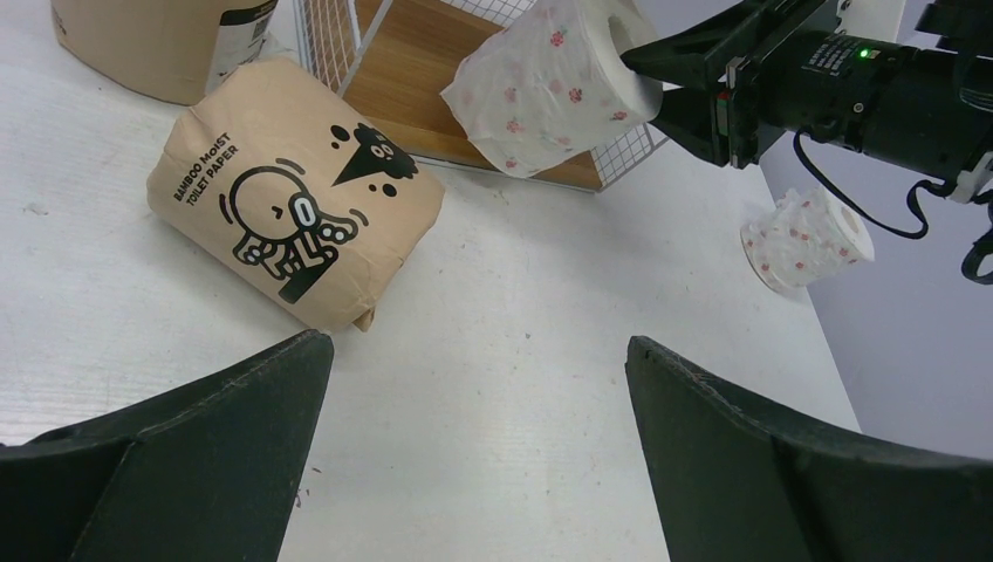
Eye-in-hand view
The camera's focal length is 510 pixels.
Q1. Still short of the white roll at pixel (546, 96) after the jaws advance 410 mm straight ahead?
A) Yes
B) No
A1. B)

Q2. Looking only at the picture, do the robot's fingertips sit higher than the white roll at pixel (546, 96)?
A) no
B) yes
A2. A)

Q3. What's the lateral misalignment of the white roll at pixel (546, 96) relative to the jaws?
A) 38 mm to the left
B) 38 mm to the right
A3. B)

